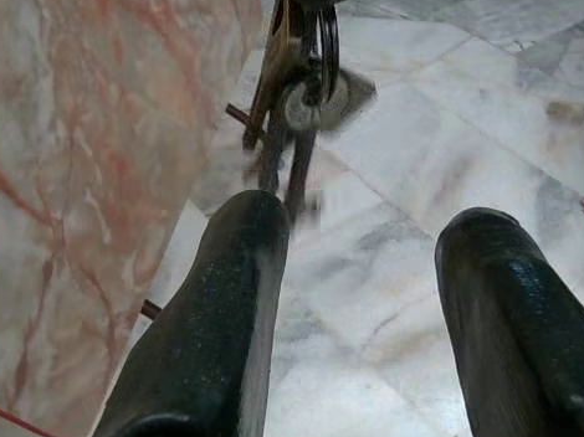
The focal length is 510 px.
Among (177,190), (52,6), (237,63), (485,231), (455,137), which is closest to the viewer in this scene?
(485,231)

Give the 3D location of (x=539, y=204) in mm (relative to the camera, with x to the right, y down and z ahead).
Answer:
(486, -28, 952)

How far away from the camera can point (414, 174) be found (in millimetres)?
1013

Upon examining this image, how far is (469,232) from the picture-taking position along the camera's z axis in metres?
0.090

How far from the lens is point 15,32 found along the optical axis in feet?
1.281

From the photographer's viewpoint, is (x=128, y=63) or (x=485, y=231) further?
(x=128, y=63)

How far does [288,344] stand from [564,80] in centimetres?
91.5

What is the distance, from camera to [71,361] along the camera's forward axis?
1.665 ft

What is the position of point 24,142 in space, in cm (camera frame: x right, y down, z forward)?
(-21.3, -6.1, 41.2)

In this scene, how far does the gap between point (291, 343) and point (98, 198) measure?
438 millimetres

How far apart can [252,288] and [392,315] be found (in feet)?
2.662

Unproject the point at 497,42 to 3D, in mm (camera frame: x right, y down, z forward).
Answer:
(531, -455, 1253)

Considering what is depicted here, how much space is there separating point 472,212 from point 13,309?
0.425m

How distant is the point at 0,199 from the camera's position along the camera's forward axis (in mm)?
396

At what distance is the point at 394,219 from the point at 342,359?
29.0cm

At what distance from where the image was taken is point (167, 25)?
0.612 m

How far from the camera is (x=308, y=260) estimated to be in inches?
36.19

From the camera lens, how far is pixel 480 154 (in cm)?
103.4

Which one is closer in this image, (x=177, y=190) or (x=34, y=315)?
(x=34, y=315)

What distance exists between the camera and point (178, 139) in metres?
0.672

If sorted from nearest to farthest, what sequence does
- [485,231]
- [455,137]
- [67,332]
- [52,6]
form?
1. [485,231]
2. [52,6]
3. [67,332]
4. [455,137]

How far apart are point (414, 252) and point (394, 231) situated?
0.057 meters

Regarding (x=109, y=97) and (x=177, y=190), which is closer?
(x=109, y=97)
